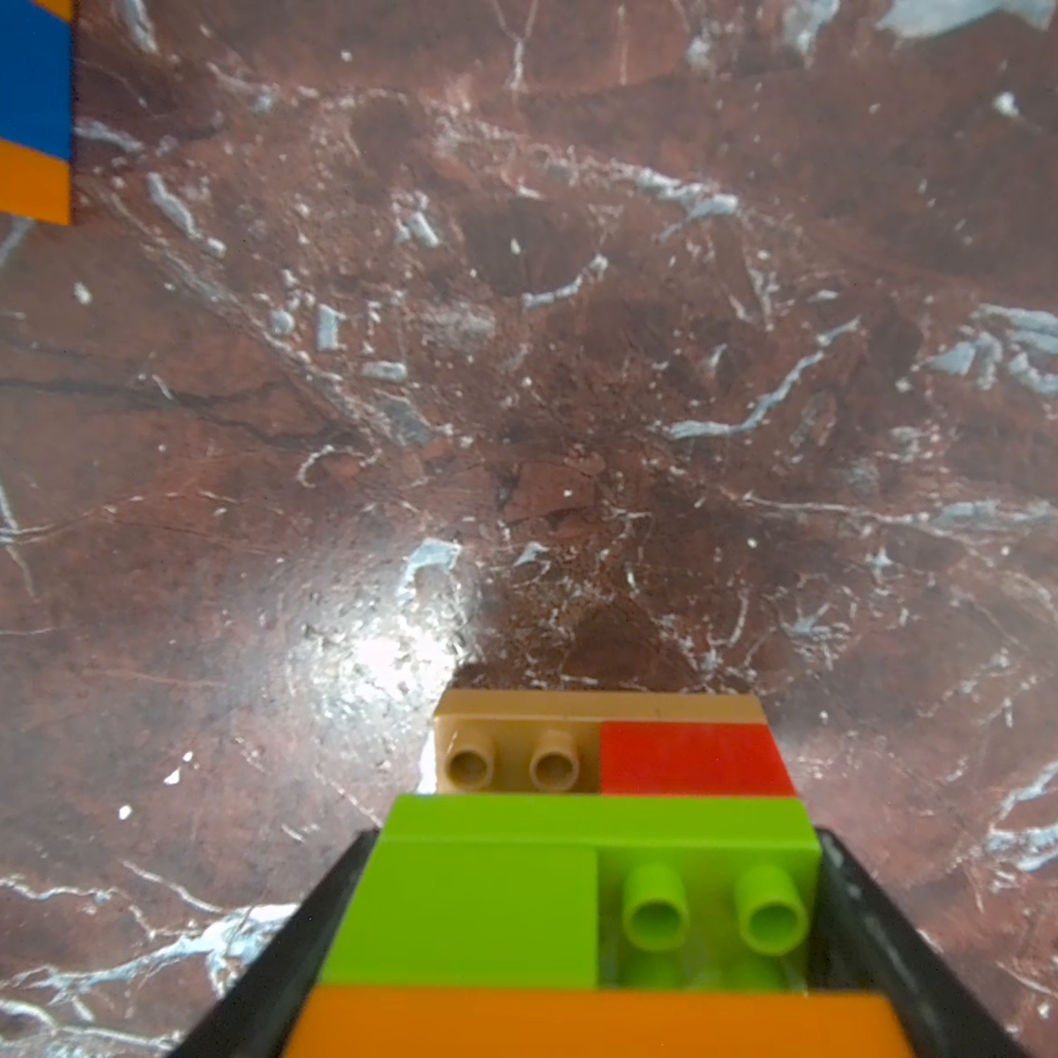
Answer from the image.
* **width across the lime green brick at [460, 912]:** 0.7 inches
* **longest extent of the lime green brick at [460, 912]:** 1.3 inches
